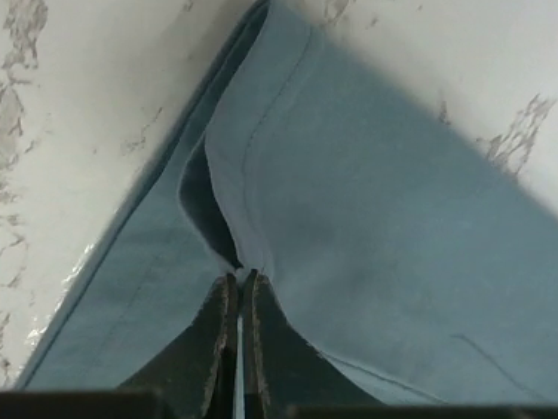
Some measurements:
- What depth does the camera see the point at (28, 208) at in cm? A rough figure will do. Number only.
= 19
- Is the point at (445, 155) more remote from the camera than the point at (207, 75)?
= Yep.
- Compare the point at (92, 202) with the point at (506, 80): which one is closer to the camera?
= point at (92, 202)
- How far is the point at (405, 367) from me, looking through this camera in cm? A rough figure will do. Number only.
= 28
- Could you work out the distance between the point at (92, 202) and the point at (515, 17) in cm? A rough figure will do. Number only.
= 17
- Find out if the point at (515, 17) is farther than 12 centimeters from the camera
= Yep.
